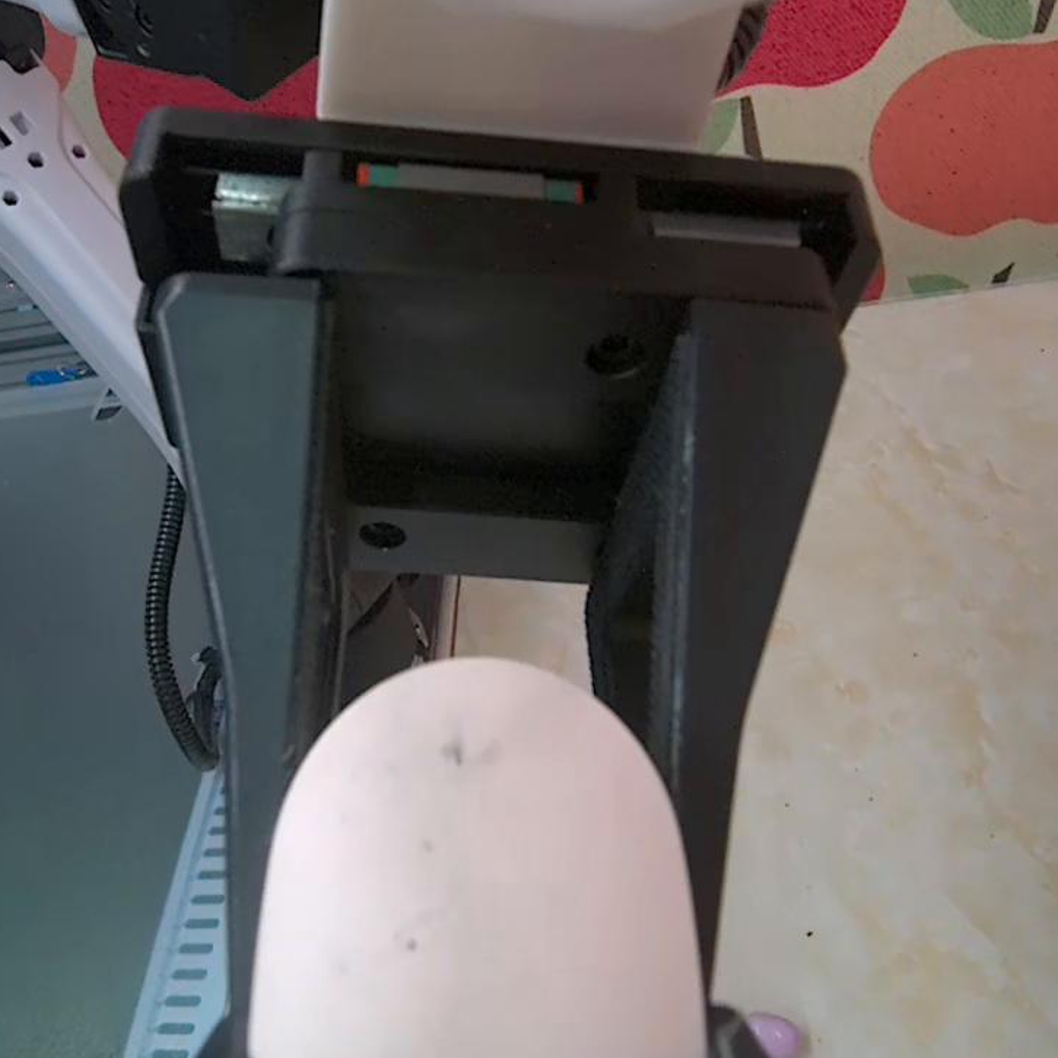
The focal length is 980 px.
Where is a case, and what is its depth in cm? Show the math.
Pixel: (475, 1003)
Opposite edges: (248, 1046), (706, 1033)
Size in pixels = √((706 - 248)² + (1046 - 1033)²) = 458 px
Real size ≈ 3.8 cm
Distance from the camera = focal length · real size / size in pixels = 980 · 3.8 / 458 = 8.1 cm
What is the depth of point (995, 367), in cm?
59.6
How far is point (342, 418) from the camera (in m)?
0.13
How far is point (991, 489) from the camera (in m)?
0.54
